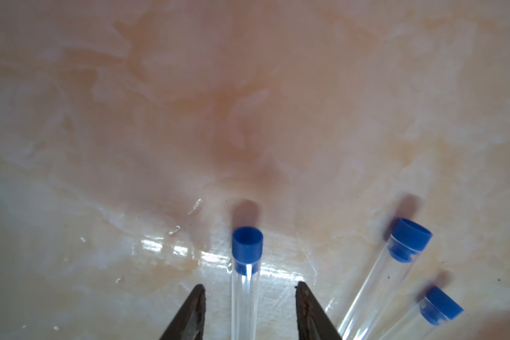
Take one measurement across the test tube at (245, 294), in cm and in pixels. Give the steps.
Actual size ~ 1.6 cm
Endpoints: (231, 294), (258, 295)
Apparent size = sqrt((258 - 231)**2 + (295 - 294)**2) = 27 px
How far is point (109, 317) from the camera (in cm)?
11.7
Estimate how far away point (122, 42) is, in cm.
7.6
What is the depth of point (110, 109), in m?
0.083
